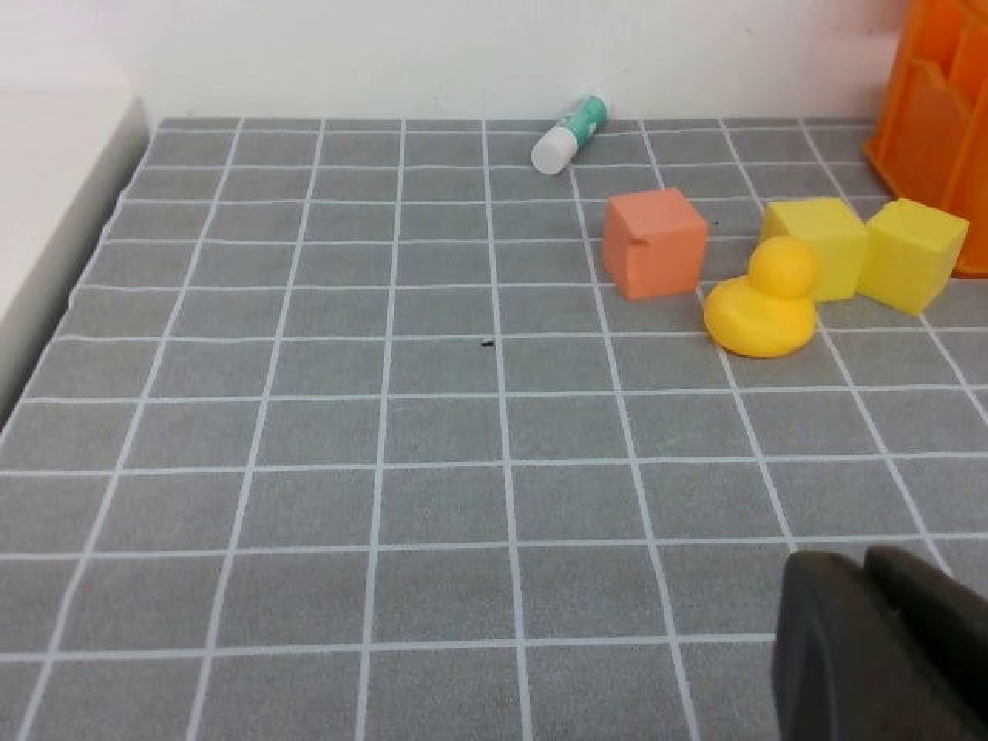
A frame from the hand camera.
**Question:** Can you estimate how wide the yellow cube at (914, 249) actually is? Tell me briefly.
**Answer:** roughly 4.0 centimeters

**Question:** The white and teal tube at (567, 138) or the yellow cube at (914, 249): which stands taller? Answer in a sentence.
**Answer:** It's the yellow cube.

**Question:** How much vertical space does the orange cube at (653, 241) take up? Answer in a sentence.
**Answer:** It stands 4.0 centimeters high.

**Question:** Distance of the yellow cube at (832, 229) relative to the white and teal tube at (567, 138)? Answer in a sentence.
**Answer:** My estimate is 19.3 centimeters.

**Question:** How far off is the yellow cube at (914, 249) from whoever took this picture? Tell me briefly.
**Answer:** Somewhere near 44.0 centimeters.

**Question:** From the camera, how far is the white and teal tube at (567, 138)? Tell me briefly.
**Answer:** About 58.2 centimeters.

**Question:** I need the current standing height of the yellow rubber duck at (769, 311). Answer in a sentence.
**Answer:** It's 4.5 centimeters tall.

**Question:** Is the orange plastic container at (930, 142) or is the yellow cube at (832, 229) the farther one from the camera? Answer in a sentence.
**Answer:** The orange plastic container is farther.

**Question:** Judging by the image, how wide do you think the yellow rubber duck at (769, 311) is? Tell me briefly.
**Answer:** 4.4 centimeters wide.

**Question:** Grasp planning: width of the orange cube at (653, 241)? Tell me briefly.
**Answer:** Just about 5.4 centimeters.

